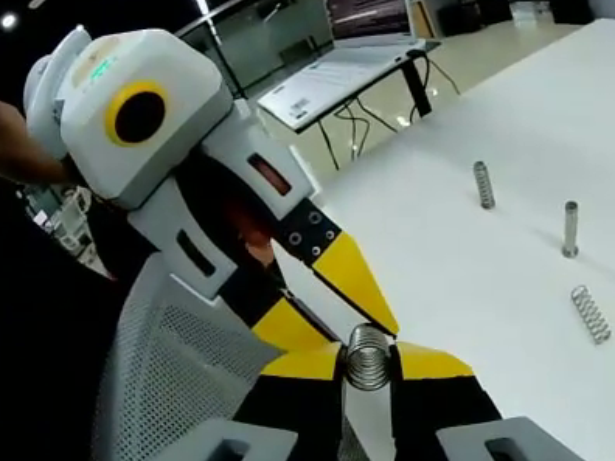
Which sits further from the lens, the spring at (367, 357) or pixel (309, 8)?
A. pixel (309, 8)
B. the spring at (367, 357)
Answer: A
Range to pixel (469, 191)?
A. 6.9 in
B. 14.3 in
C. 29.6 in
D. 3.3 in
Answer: B
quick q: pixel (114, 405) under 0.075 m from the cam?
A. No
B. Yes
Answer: A
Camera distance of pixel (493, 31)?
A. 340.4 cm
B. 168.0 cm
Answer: A
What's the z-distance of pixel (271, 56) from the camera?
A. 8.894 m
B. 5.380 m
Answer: B
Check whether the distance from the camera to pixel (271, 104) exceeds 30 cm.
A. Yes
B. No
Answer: A
